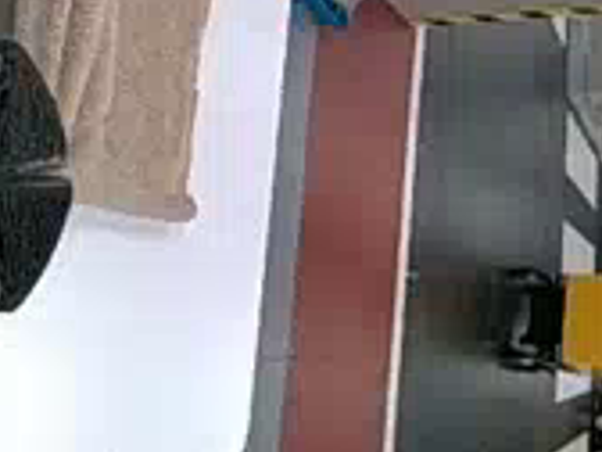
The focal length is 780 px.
the surface at x=327, y=148 distance from the surface at x=249, y=116 ... 191 cm
the surface at x=524, y=321 distance from the surface at x=345, y=439 ... 246 cm
the surface at x=542, y=249 distance from the surface at x=313, y=95 ... 377 cm
